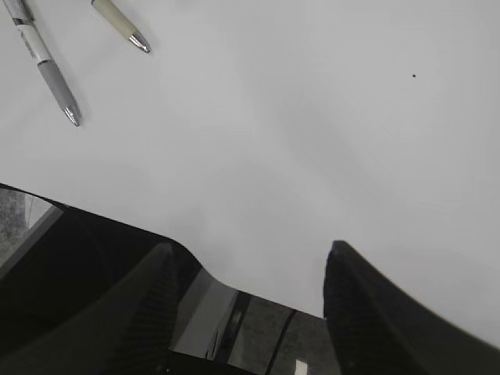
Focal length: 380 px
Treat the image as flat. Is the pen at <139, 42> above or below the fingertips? above
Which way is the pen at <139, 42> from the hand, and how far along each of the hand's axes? left: 79 mm; up: 42 mm; forward: 215 mm
